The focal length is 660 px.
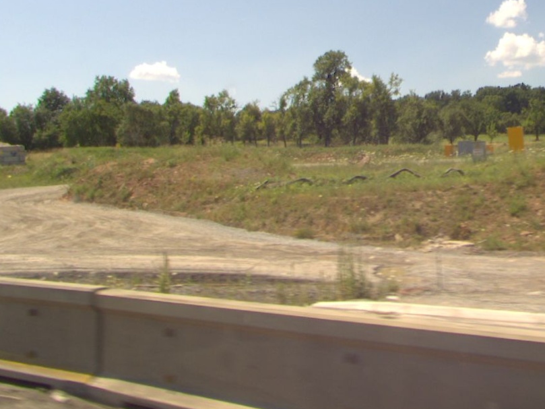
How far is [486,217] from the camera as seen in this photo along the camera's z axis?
887 inches

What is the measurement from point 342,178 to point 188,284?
1718 cm

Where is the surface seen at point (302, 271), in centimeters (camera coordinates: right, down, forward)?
(72, 147, 1527)

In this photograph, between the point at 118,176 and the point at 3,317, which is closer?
the point at 3,317

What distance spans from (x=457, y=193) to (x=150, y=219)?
41.3ft

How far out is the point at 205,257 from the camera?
17810mm

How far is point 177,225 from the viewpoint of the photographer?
26.7 meters

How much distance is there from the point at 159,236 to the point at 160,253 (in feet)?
14.3

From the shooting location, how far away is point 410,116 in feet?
254

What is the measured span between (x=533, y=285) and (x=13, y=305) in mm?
10902

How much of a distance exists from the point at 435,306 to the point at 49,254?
518 inches

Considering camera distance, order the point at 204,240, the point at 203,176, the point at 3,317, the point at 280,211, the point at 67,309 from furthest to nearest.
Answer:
the point at 203,176
the point at 280,211
the point at 204,240
the point at 3,317
the point at 67,309

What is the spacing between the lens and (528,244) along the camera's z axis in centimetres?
1979

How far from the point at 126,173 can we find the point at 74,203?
281 centimetres

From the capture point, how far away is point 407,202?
2417 cm

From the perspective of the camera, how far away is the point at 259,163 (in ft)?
111

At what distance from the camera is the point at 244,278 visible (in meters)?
14.6

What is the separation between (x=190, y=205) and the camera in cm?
3019

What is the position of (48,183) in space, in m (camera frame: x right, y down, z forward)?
(-14.32, -1.33, 46.14)

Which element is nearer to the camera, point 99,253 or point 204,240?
point 99,253

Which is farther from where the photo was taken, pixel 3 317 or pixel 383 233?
pixel 383 233

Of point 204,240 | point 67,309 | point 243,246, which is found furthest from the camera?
point 204,240

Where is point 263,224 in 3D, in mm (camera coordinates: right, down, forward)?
(-266, 741, 26349)
